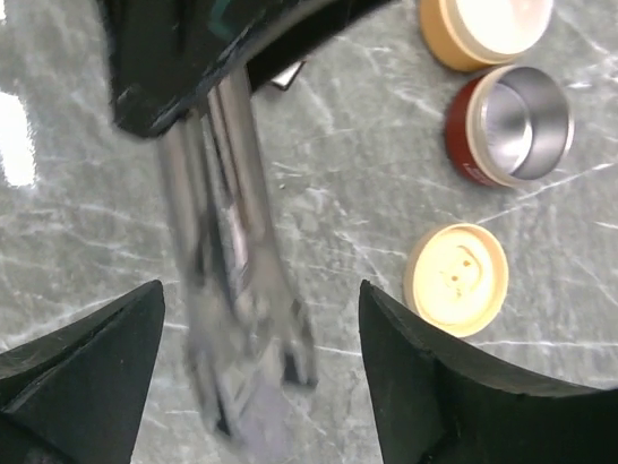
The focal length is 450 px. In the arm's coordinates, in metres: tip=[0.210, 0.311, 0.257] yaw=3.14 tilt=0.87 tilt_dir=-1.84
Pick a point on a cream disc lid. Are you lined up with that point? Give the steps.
Cream disc lid: pixel (455, 280)
Spot straight below the gripper: (187, 247)
Offset right in the image ≈ 0.276 m
Offset up in the image ≈ -0.039 m
Image right, in the arm's axes = (cos(yaw), sin(yaw)) = (cos(3.14), sin(3.14)) = (-1.000, 0.002)
Image up, in the arm's axes = (-sin(yaw), cos(yaw)) = (-0.002, -1.000)
Move = offset right · image right + offset up · image up = 0.276 · (-1.000, 0.002) + (-0.039) · (-0.002, -1.000) = (-0.276, 0.040) m
New position = tip + move = (0.210, 0.311) + (-0.276, 0.040) = (-0.066, 0.351) m
Distance to move = √((-0.276)² + 0.040²) = 0.279 m
Lined up (within 0.02 m)? 0.279 ≥ 0.02, so no
